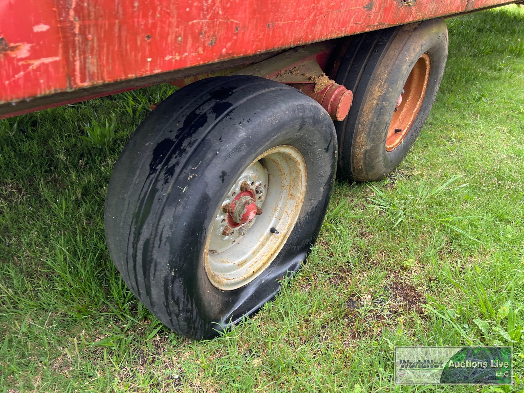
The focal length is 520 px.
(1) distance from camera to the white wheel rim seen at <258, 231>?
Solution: About 1.59 m.
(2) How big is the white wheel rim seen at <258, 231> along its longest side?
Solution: About 0.48 m.
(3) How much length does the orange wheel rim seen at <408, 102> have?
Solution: About 0.43 m.
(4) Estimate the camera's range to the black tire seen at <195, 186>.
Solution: About 1.18 m.
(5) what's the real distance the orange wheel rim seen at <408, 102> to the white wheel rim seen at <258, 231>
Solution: About 0.97 m.
